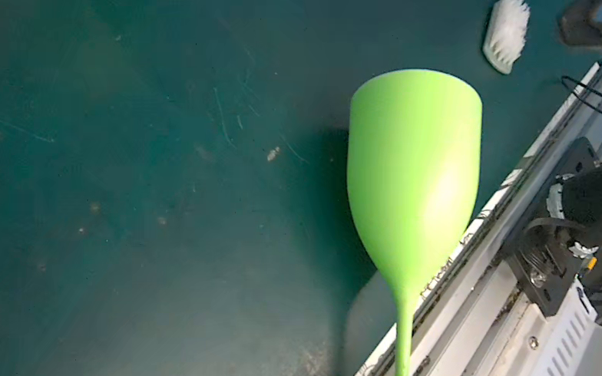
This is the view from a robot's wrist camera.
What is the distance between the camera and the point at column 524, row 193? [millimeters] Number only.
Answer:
426
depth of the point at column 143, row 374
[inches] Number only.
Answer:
9.2
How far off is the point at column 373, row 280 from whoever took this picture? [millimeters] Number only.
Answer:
315
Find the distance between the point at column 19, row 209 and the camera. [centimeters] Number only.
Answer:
22.8
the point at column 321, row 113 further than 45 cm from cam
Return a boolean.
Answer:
False
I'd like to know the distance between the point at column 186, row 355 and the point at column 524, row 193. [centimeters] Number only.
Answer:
31.1
